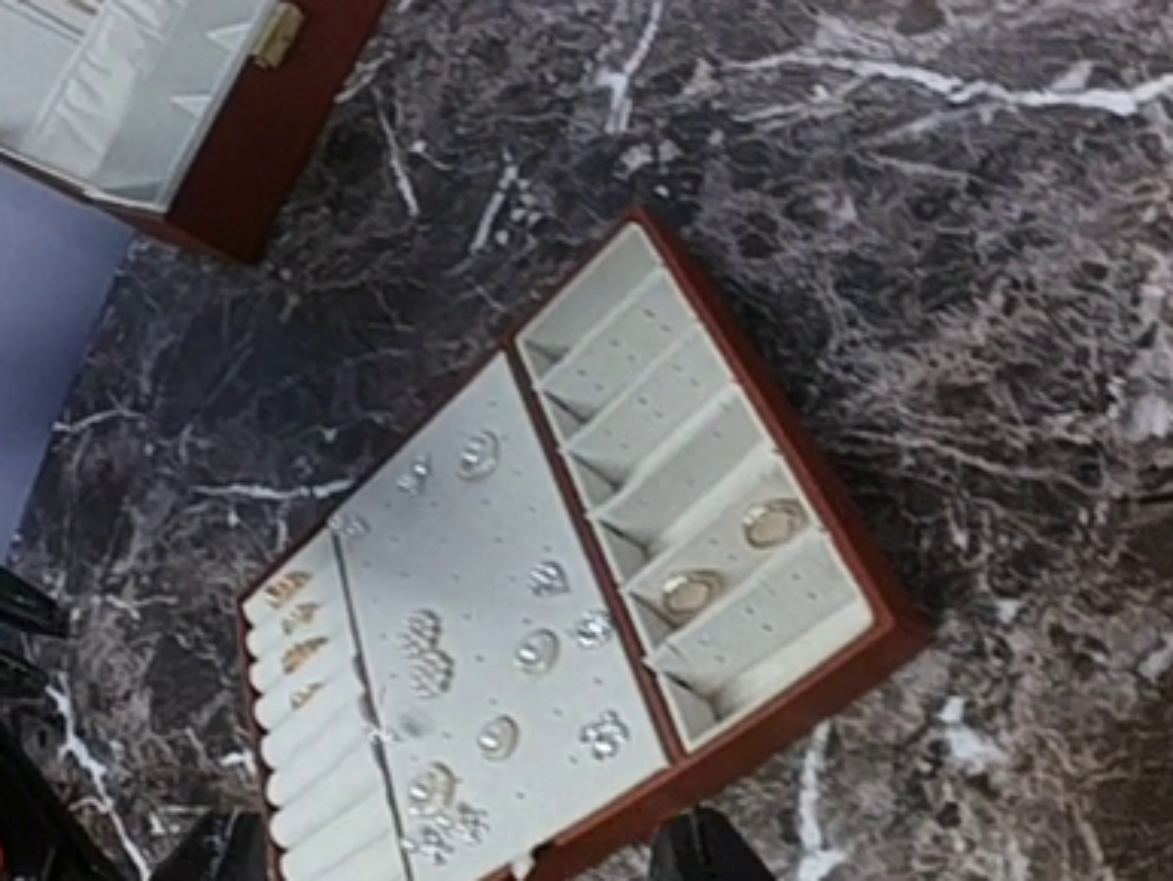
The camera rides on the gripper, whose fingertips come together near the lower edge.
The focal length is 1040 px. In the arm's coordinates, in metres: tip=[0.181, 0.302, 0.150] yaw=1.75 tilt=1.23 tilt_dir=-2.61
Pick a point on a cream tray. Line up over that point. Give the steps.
Cream tray: at (609, 584)
Going straight down, the gripper lands at: (962, 879)
Gap right in the image ~ -0.071 m
Gap up in the image ~ 0.086 m
Image right, in the arm's axes = (cos(yaw), sin(yaw)) = (cos(1.75), sin(1.75)) = (-0.178, 0.984)
Image up, in the arm's axes = (-sin(yaw), cos(yaw)) = (-0.984, -0.178)
Move = gap right * image right + gap up * image up = -0.071 * (-0.178, 0.984) + 0.086 * (-0.984, -0.178) = (-0.072, -0.085) m
Target = tip + move = (0.181, 0.302) + (-0.072, -0.085) = (0.109, 0.217) m
Length of the move = sqrt((-0.072)**2 + (-0.085)**2) = 0.111 m
Lined up before the move (within 0.02 m)? 0.111 >= 0.02, so no
